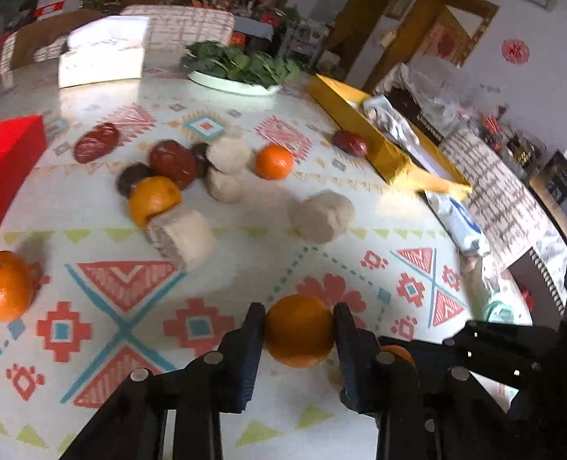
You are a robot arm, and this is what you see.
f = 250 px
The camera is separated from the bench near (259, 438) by 9 centimetres.
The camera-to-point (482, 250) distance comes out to 26 centimetres.
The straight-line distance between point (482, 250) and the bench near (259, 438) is 33 centimetres.
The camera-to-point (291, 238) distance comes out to 18 centimetres.
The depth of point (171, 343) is 10 centimetres.
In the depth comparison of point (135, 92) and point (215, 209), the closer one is point (215, 209).
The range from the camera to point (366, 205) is 24 centimetres.
